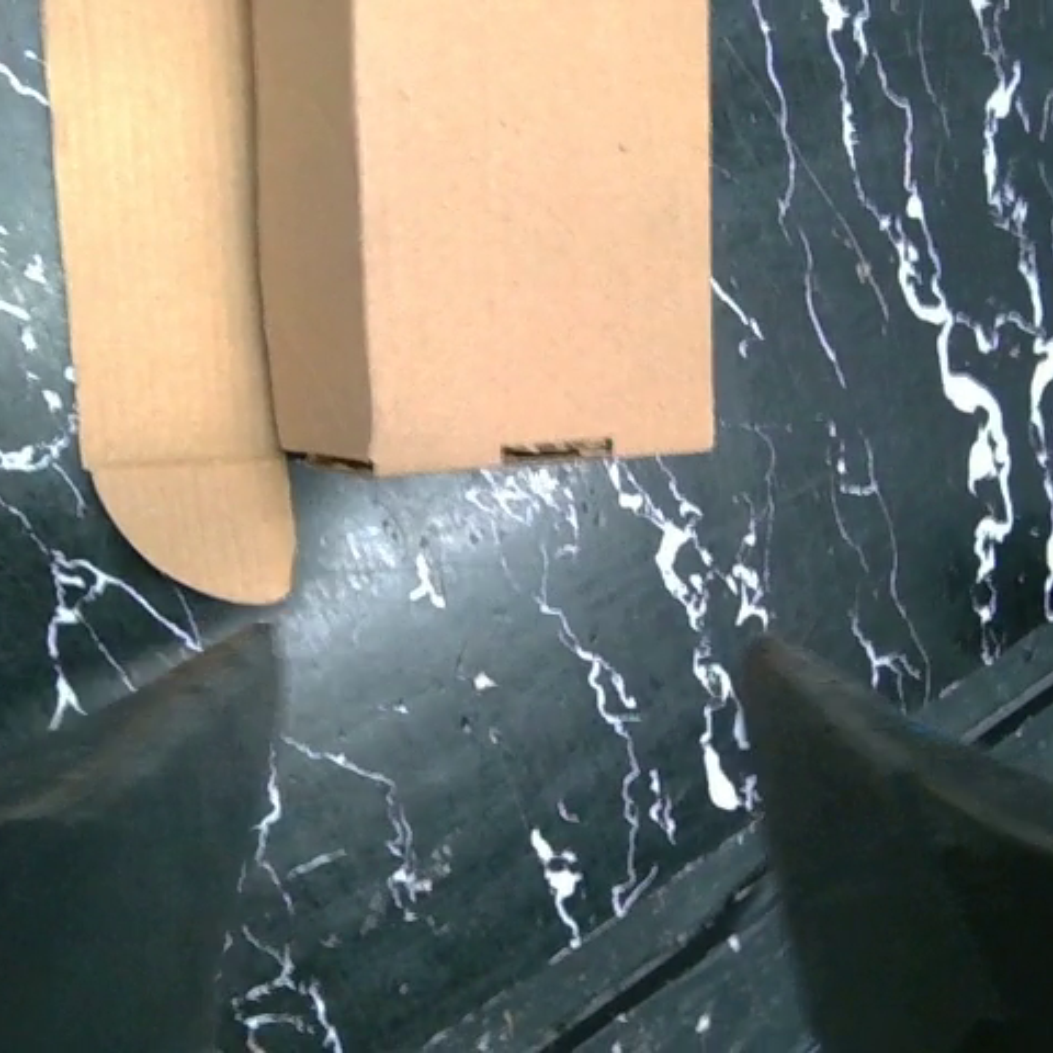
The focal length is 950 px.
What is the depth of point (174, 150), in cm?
22.5
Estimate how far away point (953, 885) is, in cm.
7.5
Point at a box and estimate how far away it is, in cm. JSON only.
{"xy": [481, 130], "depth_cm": 19.9}
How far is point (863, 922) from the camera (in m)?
0.095
